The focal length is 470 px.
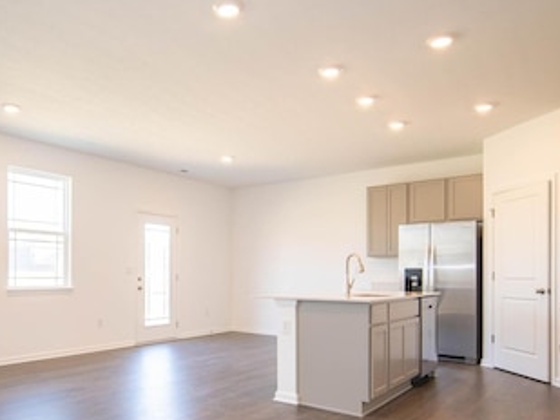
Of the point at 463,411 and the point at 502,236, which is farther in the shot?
the point at 502,236

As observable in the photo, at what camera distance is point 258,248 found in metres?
9.07

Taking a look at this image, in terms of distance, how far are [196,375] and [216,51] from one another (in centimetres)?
330

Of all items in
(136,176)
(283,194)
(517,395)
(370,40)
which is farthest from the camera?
(283,194)

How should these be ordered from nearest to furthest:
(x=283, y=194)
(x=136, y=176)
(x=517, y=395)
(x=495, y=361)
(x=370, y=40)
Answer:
1. (x=370, y=40)
2. (x=517, y=395)
3. (x=495, y=361)
4. (x=136, y=176)
5. (x=283, y=194)

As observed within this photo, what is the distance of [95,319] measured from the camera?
6410 mm

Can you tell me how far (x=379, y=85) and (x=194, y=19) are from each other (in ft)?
6.62

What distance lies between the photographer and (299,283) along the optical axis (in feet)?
28.0

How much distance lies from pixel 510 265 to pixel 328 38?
374 centimetres

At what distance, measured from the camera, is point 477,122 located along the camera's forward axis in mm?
5930

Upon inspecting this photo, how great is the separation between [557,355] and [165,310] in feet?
17.6

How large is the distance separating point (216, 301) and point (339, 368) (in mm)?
5278

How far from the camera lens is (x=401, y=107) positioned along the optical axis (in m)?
5.31

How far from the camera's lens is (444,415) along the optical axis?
156 inches

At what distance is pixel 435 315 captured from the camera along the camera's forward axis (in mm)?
5645

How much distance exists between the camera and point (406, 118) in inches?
223

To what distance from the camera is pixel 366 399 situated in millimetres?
3776

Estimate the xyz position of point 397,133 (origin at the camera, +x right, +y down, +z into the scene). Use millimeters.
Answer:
(1320, -867, 6199)

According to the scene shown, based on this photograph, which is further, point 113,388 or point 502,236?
point 502,236

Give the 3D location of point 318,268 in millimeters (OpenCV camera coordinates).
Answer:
(579, 1071, 8426)

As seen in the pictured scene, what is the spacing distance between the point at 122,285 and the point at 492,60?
5.36 m

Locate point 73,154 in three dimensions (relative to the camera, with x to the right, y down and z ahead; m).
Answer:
(-2.92, -0.77, 6.35)
